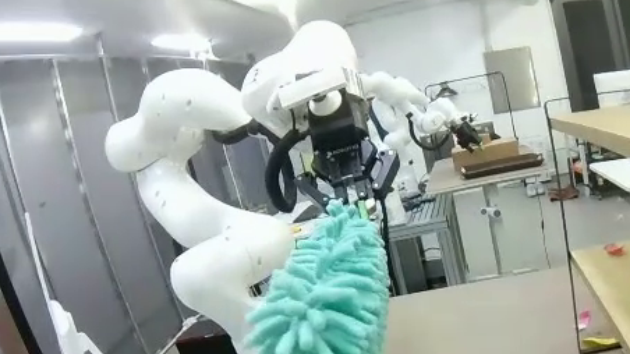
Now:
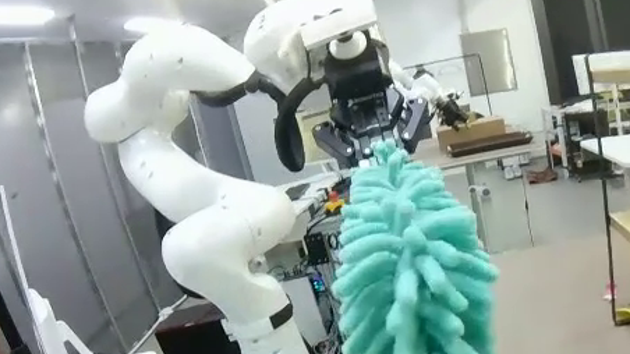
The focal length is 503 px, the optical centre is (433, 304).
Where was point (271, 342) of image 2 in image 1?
out of view
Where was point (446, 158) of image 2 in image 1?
[459, 180]
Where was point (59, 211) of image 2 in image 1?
[86, 221]
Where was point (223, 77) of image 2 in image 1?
[228, 118]
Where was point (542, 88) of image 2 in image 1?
[566, 105]
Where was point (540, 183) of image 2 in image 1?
[561, 200]
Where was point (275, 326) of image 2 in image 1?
hidden
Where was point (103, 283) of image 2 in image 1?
[128, 292]
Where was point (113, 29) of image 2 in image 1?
[139, 46]
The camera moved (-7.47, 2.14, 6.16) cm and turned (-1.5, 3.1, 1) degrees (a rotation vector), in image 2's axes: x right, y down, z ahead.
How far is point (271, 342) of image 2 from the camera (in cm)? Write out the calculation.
In image 1: out of view, so can't triangulate
Estimated depth ≈ 82.1 cm
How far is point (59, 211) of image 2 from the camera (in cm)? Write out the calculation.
In image 1: (86, 221)
Lens distortion: too large to triangulate
Estimated depth ≈ 304.8 cm
